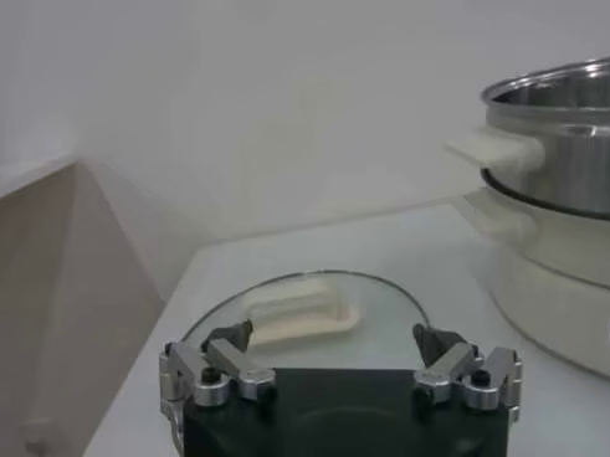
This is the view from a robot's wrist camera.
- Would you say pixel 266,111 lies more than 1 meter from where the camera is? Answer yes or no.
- No.
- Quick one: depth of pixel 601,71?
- 0.412 meters.
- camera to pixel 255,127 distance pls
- 0.653 meters.
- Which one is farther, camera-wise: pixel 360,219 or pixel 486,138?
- Pixel 360,219.
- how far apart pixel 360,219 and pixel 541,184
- 0.404 meters.
